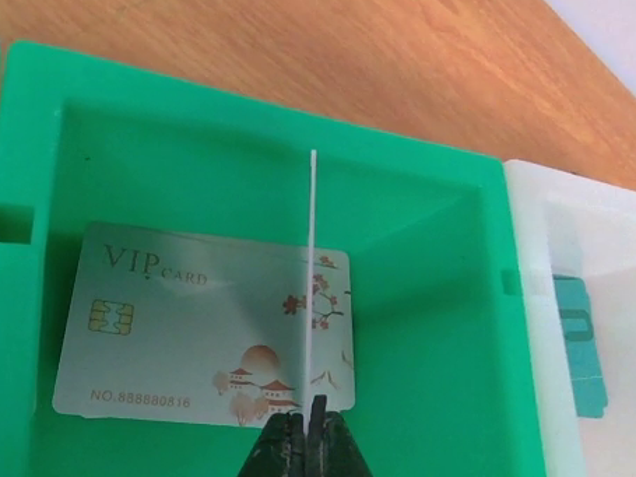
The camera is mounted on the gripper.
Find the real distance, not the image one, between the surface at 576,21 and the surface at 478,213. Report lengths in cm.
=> 25.6 cm.
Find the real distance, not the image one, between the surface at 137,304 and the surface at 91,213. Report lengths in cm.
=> 2.9 cm.
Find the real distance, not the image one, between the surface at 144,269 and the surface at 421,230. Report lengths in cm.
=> 8.2 cm.
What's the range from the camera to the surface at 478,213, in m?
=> 0.144 m.
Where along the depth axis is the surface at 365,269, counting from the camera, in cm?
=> 18.7 cm.
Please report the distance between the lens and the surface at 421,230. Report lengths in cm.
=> 16.3 cm.
